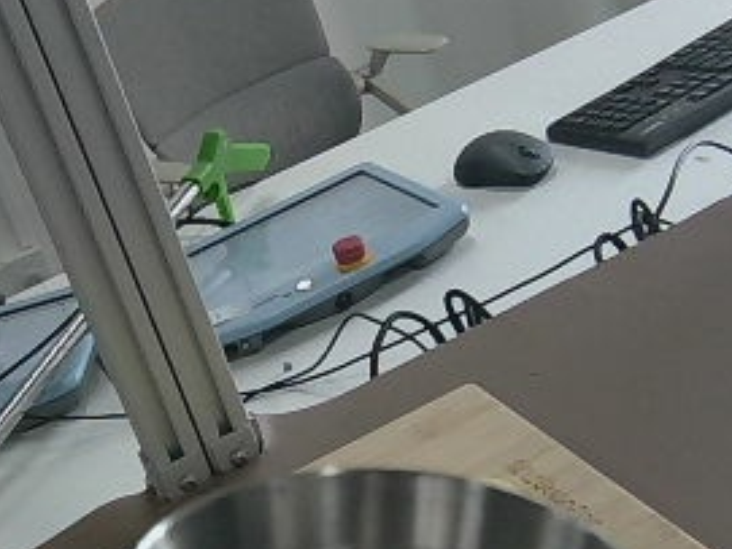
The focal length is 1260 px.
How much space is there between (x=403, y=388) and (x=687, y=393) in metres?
0.167

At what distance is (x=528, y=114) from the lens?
55.47 inches

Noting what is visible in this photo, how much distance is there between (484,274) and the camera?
3.605 feet

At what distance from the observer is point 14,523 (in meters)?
0.946

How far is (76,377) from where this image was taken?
3.550 ft

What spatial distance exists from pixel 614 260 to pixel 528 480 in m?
0.252

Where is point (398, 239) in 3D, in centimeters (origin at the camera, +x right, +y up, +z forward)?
(2.9, 3.1, 114.5)

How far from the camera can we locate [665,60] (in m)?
1.387

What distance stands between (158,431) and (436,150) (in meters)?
0.759

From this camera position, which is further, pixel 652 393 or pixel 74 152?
pixel 652 393

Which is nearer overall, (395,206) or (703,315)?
(703,315)

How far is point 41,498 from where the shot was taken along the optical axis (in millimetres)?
965

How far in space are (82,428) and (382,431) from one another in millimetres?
443

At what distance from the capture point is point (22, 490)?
3.235 ft

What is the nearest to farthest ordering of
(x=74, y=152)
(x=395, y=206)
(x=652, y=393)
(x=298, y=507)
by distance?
(x=298, y=507) → (x=74, y=152) → (x=652, y=393) → (x=395, y=206)

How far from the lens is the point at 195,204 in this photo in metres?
1.300

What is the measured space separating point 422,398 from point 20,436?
1.554 feet

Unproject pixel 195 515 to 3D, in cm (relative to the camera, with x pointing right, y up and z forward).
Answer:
(-3.2, -4.5, 23.1)

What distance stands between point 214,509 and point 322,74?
215.9cm

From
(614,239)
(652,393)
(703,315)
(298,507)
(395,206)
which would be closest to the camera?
(298,507)

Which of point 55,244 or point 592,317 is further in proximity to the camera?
point 592,317

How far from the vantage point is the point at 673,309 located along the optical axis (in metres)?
0.753

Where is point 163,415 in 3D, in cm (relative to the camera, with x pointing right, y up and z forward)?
(-11.3, -7.8, 69.0)
